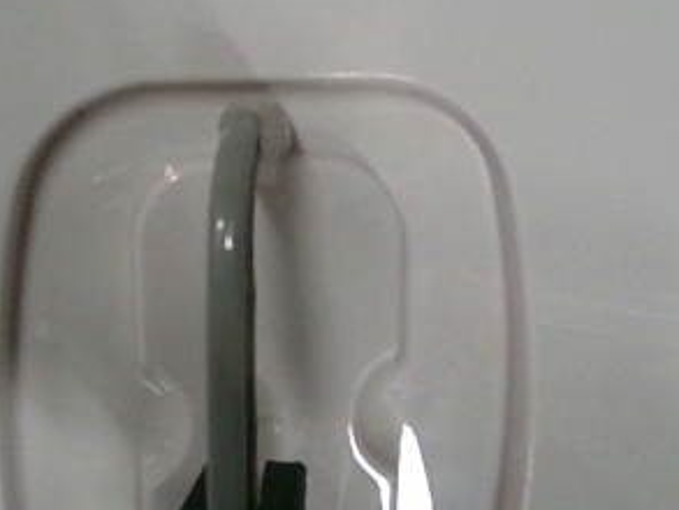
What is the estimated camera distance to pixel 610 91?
16.6 centimetres

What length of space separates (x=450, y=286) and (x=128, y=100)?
68 mm

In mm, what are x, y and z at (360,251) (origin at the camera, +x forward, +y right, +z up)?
(167, 4, 1)

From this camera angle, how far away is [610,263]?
172mm

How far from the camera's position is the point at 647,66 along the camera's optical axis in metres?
0.166

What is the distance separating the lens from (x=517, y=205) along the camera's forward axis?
169 millimetres

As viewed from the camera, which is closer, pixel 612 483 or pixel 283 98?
pixel 283 98

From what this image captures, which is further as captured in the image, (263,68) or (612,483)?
(612,483)

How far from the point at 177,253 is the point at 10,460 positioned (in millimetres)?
51

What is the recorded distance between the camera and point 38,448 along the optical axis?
0.166 metres

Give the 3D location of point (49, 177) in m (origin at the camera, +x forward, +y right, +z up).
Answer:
(0.159, -0.052, 0.014)

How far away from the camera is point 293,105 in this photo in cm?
16.1

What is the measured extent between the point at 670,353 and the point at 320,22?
0.302 ft

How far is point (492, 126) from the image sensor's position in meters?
0.165

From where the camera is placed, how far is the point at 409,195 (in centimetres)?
16.7

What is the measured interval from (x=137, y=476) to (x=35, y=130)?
0.065 m

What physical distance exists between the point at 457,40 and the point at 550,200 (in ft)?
0.113

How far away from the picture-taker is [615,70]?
165 millimetres

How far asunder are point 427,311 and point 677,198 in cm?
5.2

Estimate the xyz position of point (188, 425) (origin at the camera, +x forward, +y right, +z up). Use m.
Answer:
(0.163, -0.027, -0.030)
